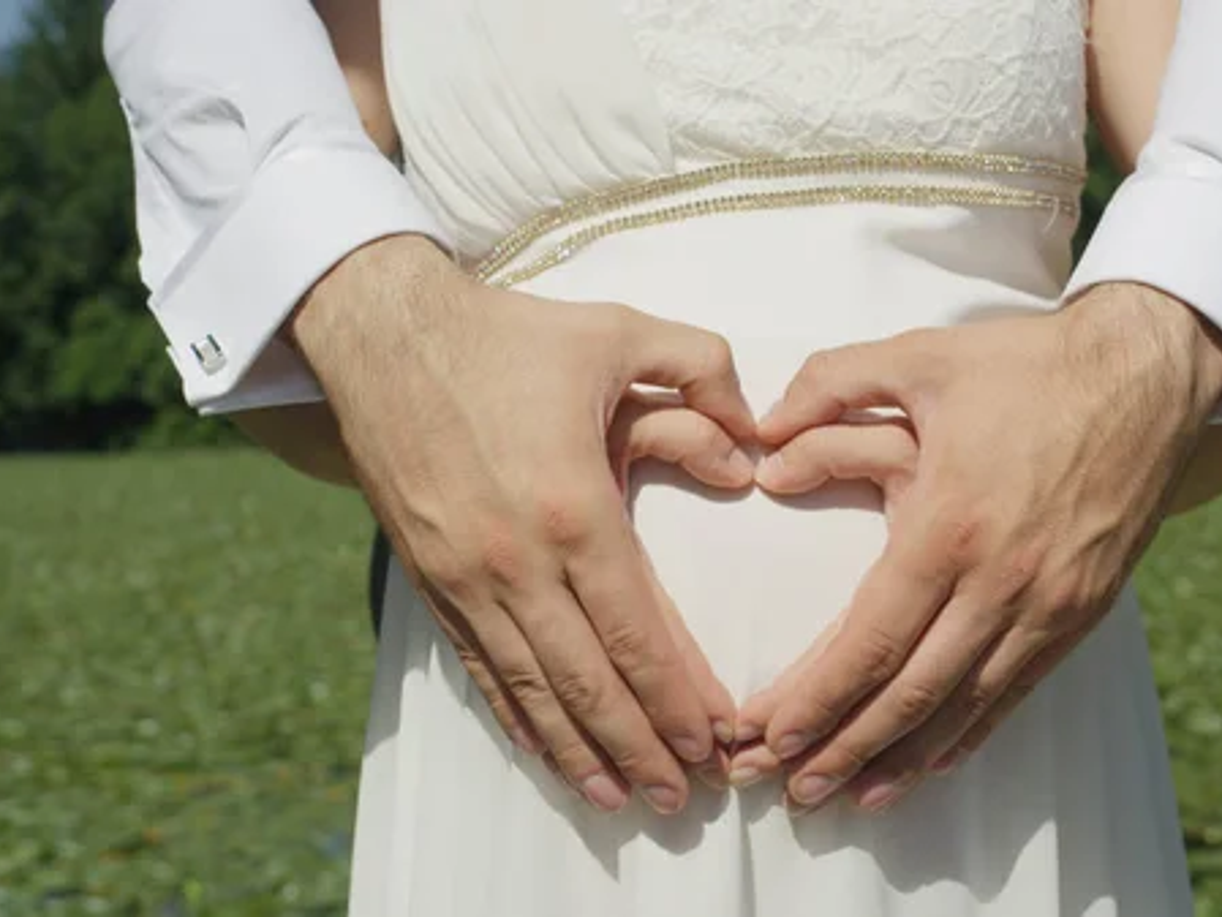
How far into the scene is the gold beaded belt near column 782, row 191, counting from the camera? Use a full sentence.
The depth of the gold beaded belt near column 782, row 191 is 104.5 cm.

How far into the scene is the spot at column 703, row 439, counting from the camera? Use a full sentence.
The depth of the spot at column 703, row 439 is 97.8 cm.

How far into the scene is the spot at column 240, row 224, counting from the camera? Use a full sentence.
The depth of the spot at column 240, row 224 is 101.7 cm.

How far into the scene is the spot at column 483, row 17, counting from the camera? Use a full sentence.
The depth of the spot at column 483, row 17 is 106.7 cm.

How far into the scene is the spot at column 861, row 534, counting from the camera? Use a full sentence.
The depth of the spot at column 861, row 534 is 99.0 cm.

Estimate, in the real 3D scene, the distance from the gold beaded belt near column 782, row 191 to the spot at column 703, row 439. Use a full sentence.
In the real scene, the gold beaded belt near column 782, row 191 and the spot at column 703, row 439 are separated by 11.4 cm, point to point.

